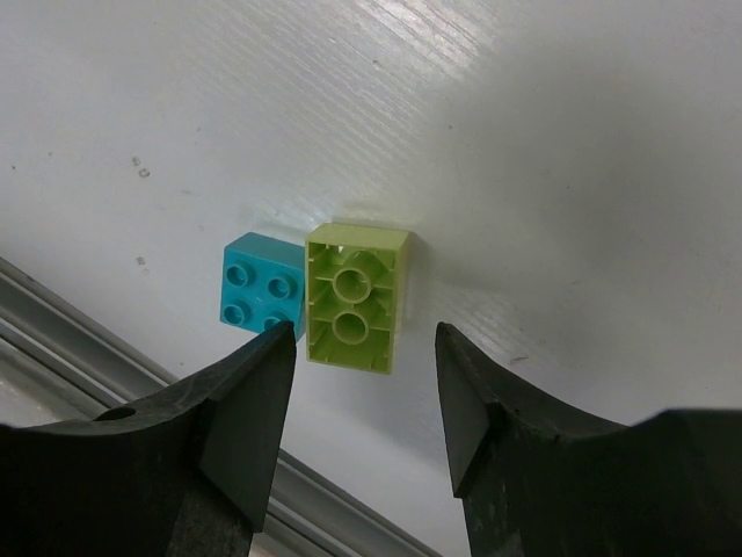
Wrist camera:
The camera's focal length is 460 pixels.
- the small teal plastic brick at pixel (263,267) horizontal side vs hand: Left
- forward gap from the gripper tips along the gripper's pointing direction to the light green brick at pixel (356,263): 0.016 m
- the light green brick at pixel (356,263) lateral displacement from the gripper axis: Left 0.002 m
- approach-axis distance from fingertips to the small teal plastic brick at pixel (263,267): 0.022 m
